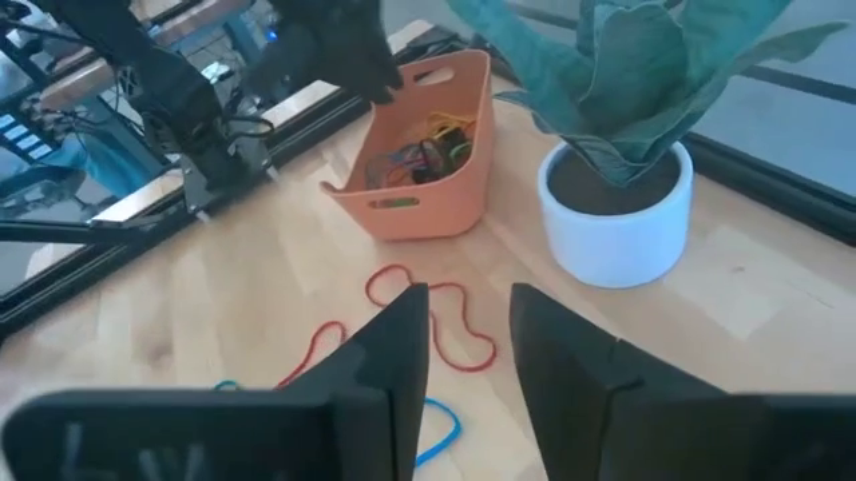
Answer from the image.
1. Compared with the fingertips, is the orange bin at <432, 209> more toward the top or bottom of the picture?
The orange bin at <432, 209> is closer to the top edge than the fingertips.
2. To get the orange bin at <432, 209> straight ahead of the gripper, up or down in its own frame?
You'd move down.
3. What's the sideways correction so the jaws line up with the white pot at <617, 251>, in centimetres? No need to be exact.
It's 12 cm to the right.
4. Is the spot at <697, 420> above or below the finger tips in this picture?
The spot at <697, 420> appears below the finger tips in the picture.
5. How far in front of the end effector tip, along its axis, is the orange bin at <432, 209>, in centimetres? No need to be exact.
Estimated 26 cm.
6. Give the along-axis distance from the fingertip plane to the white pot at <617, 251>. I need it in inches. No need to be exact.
Still 7 in.
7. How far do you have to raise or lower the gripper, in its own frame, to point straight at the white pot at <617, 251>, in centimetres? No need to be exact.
Move the gripper 5 cm down.
